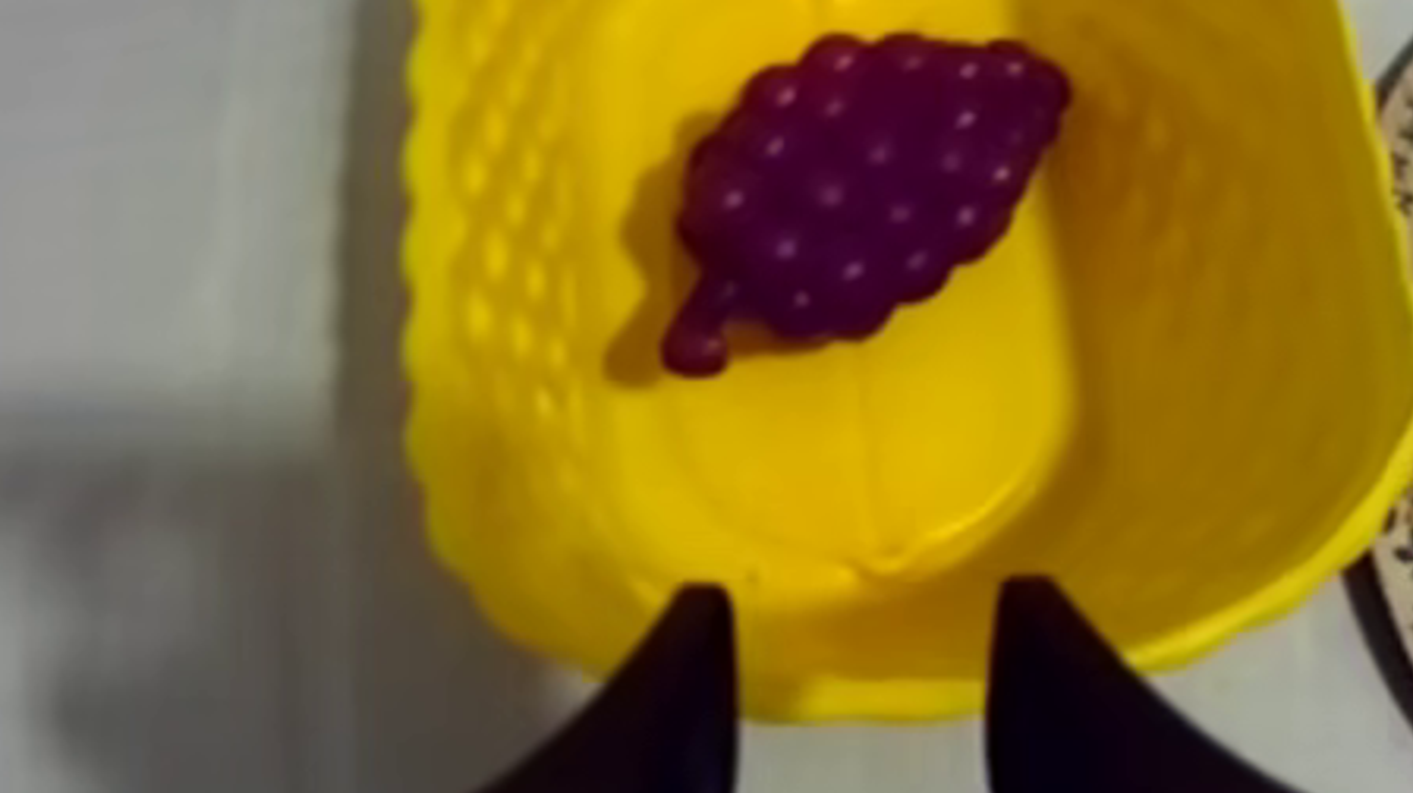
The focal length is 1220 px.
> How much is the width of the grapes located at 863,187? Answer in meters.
Probably around 0.071 m.
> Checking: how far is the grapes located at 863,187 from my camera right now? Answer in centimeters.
27.9 cm from the camera.
